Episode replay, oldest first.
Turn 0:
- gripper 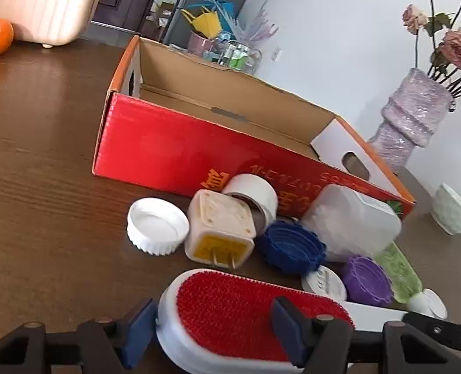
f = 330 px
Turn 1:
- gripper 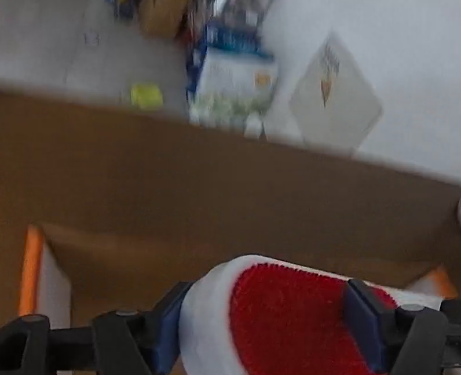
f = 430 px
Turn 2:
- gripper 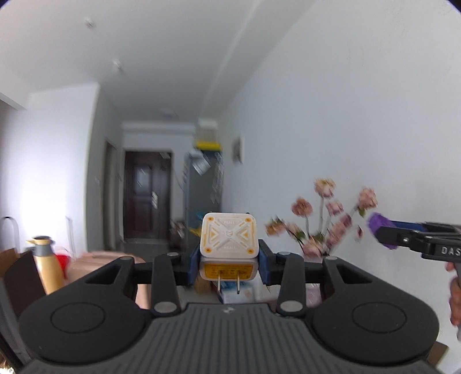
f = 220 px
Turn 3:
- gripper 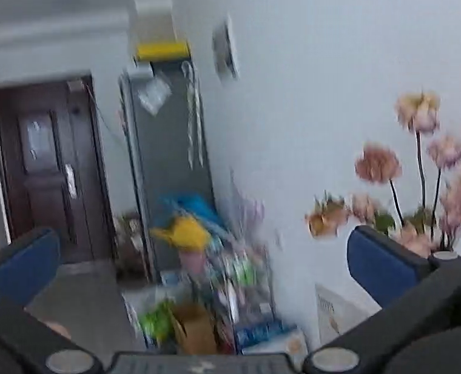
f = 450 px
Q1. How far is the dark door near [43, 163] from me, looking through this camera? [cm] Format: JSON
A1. {"value_cm": 462.1}

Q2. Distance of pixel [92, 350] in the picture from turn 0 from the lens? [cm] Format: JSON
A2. {"value_cm": 7.6}

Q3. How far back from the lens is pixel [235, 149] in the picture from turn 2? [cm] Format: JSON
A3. {"value_cm": 268.2}

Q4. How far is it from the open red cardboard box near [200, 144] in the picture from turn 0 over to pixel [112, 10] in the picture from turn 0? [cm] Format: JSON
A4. {"value_cm": 470.8}

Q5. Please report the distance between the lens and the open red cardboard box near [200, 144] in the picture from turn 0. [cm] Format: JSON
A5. {"value_cm": 23.6}

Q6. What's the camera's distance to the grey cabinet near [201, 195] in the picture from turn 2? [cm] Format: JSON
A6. {"value_cm": 330.9}

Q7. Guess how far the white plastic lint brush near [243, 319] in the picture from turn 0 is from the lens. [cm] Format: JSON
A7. {"value_cm": 14.5}

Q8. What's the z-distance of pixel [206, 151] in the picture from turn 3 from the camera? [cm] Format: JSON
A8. {"value_cm": 334.6}

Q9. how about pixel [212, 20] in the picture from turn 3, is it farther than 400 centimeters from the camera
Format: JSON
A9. {"value": false}

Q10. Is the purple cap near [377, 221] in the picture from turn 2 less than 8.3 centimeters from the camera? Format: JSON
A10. {"value": false}

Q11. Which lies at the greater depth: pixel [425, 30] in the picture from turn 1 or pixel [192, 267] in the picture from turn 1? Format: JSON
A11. {"value": "pixel [425, 30] in the picture from turn 1"}

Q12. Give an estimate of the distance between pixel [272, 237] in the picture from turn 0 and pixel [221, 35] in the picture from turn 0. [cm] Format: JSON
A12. {"value_cm": 230.4}

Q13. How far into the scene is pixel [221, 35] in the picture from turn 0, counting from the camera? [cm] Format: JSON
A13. {"value_cm": 223.2}

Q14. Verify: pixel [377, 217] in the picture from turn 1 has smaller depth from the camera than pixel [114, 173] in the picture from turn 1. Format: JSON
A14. {"value": false}

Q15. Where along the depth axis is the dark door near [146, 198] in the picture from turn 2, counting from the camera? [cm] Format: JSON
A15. {"value_cm": 467.2}

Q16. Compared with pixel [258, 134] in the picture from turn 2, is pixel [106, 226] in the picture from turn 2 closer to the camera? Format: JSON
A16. {"value": false}

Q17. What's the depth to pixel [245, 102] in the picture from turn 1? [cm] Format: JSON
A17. {"value_cm": 167.6}

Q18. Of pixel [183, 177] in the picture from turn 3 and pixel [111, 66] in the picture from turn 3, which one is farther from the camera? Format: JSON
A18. {"value": "pixel [111, 66] in the picture from turn 3"}

